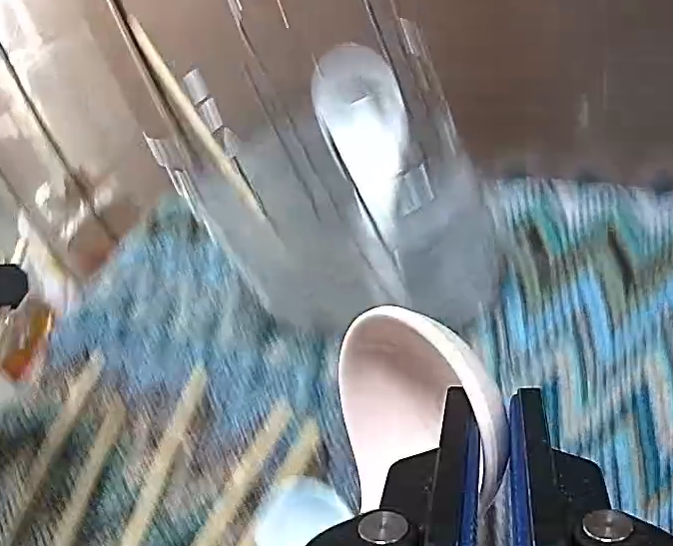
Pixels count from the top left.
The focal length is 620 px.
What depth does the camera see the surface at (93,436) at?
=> 36.1 centimetres
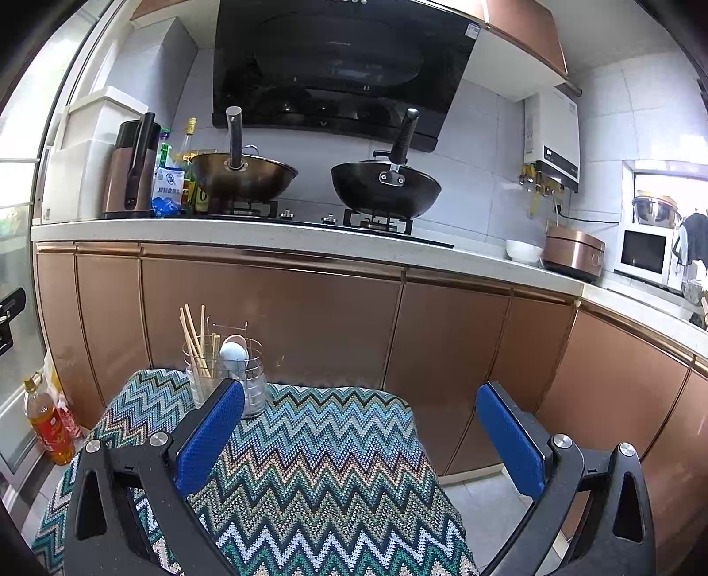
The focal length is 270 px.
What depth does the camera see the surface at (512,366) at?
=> 67.6 centimetres
